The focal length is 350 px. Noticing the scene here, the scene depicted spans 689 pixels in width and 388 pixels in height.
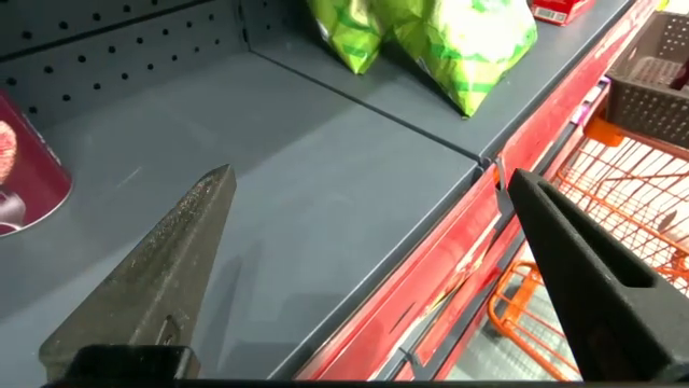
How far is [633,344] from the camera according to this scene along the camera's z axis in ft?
0.232

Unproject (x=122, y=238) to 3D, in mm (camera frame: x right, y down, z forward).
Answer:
(-160, 28, 251)

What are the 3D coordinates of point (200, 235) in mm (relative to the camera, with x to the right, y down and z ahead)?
(-39, 10, 96)

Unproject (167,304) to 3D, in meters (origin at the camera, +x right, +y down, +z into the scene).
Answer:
(-0.039, 0.023, 0.077)

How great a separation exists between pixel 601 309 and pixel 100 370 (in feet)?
0.338

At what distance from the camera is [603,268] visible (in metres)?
0.081

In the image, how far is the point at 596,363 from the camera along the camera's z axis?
0.265ft

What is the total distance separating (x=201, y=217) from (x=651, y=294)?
0.109 metres

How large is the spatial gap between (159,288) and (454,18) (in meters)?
0.343

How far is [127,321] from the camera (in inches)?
2.68

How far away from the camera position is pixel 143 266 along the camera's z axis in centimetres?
8.0

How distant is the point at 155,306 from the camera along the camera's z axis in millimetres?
72

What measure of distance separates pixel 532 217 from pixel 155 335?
4.23 inches

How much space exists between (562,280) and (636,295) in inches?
0.77

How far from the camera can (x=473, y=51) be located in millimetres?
332

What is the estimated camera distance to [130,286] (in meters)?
0.076

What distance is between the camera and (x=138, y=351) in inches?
2.49
